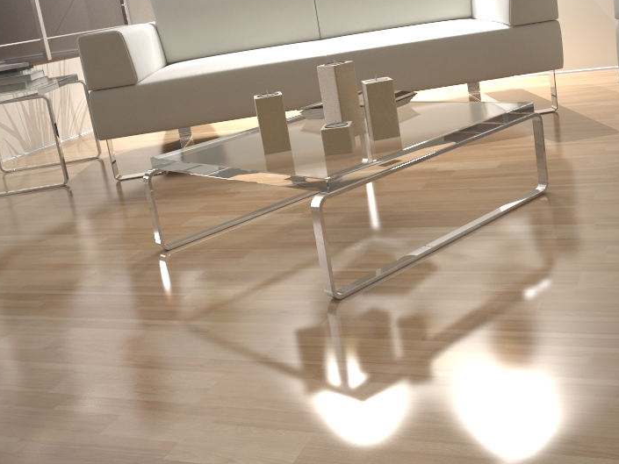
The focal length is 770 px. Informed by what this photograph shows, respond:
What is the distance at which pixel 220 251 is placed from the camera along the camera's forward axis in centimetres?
200

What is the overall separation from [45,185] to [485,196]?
6.15 ft

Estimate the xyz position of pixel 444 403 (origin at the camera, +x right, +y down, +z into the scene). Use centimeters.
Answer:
(20, 25, 115)

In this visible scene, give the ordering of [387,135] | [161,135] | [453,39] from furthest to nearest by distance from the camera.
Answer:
[161,135] → [453,39] → [387,135]

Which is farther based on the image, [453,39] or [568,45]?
[568,45]

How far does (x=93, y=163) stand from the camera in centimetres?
351

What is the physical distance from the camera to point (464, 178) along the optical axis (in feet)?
7.48

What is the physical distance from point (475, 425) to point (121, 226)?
1559 millimetres

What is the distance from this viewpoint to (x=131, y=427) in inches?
49.1

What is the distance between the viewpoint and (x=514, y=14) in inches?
108

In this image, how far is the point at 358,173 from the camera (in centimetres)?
156

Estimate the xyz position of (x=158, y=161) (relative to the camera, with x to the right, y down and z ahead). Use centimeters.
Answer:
(-39, -18, 200)

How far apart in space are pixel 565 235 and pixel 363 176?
494mm

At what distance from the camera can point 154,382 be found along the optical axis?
137cm

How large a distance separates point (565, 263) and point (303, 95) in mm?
1494

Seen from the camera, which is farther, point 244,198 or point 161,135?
point 161,135

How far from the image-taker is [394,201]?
2.17m

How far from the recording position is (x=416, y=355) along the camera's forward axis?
130 centimetres

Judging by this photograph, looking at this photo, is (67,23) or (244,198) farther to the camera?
(67,23)

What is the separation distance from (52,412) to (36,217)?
4.84ft

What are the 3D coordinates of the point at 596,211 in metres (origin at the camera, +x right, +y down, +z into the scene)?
(0.69, -0.05, 1.81)

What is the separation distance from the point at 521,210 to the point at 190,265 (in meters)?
0.83

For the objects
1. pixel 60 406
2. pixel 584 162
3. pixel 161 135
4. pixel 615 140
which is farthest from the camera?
pixel 161 135
